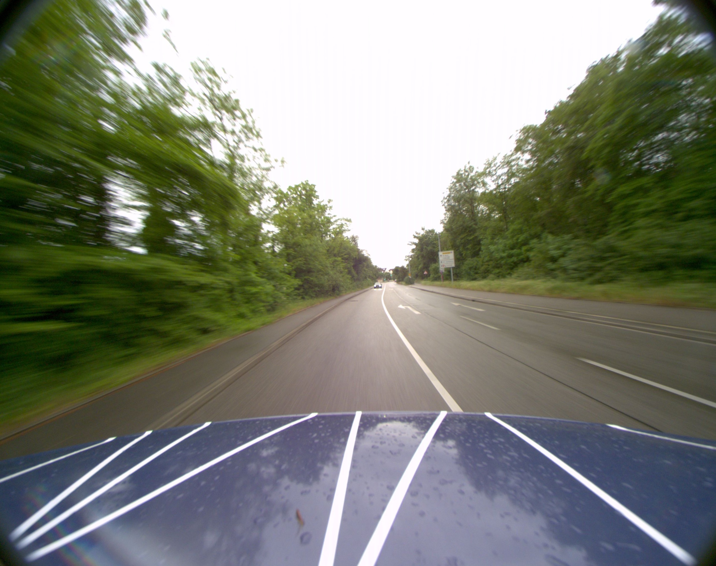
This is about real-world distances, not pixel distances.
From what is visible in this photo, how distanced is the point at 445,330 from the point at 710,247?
960 cm

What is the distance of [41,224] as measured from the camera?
556cm

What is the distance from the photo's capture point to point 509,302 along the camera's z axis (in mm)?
13903

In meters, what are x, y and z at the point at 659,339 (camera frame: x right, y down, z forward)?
(7.01, 1.25, 5.88)

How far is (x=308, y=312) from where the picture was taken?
1372cm

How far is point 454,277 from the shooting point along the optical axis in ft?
126

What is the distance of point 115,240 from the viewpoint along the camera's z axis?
8.94 m

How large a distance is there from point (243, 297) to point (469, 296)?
15638 millimetres

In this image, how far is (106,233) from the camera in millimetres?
7476

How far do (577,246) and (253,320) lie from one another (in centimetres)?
1935

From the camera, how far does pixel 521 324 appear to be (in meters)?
8.59

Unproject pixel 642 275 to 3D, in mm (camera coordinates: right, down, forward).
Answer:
(11786, -408, 10449)

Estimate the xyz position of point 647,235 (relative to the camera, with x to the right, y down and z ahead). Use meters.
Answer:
(11.61, -2.02, 10.15)

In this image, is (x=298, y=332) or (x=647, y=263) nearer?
(x=298, y=332)

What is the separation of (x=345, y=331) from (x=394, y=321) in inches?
108

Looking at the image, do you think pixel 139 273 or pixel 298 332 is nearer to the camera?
pixel 139 273

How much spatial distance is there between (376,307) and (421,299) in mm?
5951

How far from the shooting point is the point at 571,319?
27.8 feet

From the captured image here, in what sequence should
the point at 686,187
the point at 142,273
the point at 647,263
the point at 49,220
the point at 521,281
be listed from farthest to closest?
the point at 521,281 > the point at 686,187 > the point at 647,263 > the point at 49,220 > the point at 142,273

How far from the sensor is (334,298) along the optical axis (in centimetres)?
2388

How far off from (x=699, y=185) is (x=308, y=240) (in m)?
22.5

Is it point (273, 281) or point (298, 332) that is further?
point (273, 281)

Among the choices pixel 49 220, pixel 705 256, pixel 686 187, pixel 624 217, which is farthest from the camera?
pixel 624 217
